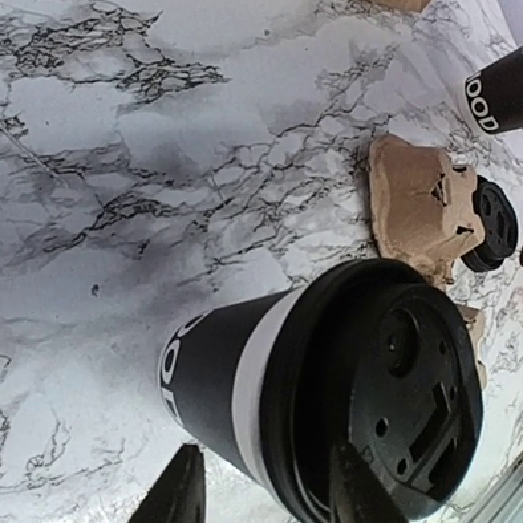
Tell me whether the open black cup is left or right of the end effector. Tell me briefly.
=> Should be right.
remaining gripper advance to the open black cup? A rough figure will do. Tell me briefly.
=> It's 32 centimeters.
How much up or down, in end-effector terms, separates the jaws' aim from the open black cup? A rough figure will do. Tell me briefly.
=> Moving 5 centimeters up aligns it.
